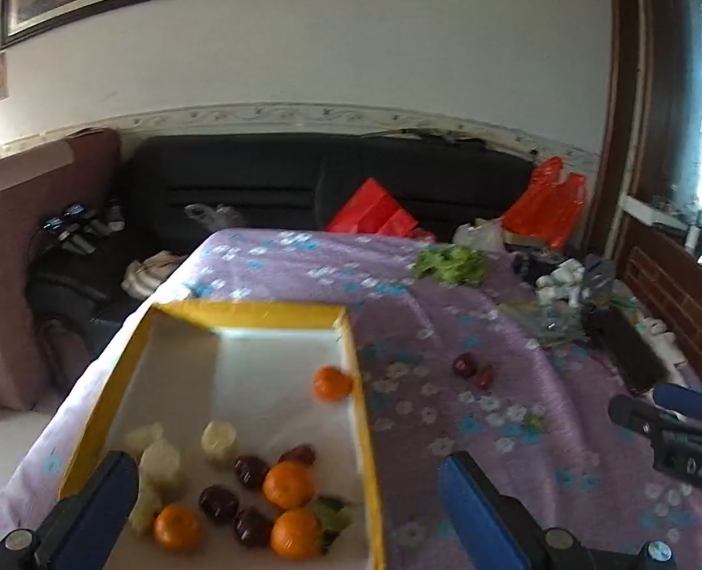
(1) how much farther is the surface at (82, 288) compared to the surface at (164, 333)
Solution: The surface at (82, 288) is 62.1 cm farther back.
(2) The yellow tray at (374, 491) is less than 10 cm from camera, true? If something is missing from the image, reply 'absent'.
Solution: nope
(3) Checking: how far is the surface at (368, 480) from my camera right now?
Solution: Somewhere near 26.8 cm.
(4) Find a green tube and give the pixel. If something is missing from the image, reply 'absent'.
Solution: absent
